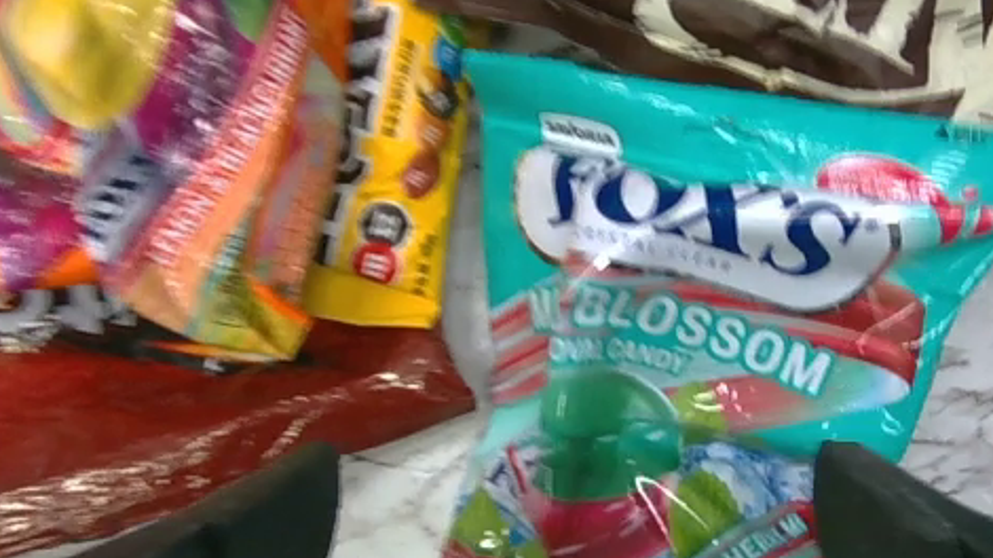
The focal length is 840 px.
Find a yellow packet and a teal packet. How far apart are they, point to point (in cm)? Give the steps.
Yellow packet: pixel (379, 273), depth ≈ 21.3 cm
Teal packet: pixel (734, 273), depth ≈ 18.2 cm
Offset in the image plane ≈ 8.6 cm
Depth offset = 21.3 − 18.2 = 3.1 cm
Straight-line distance = √(offset in the image plane² + depth offset²) = √(8.6² + 3.1²) = 9.1 cm
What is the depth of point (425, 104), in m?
0.213
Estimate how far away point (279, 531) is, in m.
0.122
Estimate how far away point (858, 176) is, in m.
0.181
